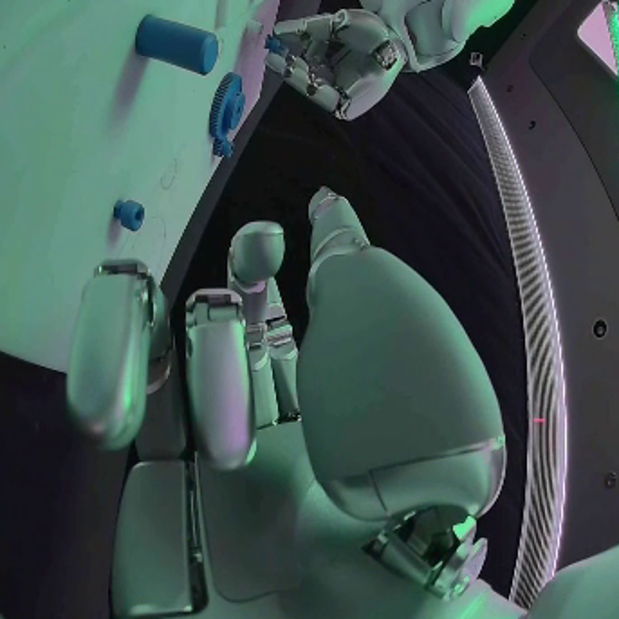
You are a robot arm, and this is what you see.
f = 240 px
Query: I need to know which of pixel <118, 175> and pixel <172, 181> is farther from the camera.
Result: pixel <172, 181>
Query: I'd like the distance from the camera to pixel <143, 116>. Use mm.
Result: approx. 102mm
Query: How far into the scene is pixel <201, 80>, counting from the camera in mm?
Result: approx. 152mm
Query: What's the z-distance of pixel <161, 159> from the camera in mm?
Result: approx. 145mm
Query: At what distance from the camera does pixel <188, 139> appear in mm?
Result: approx. 178mm
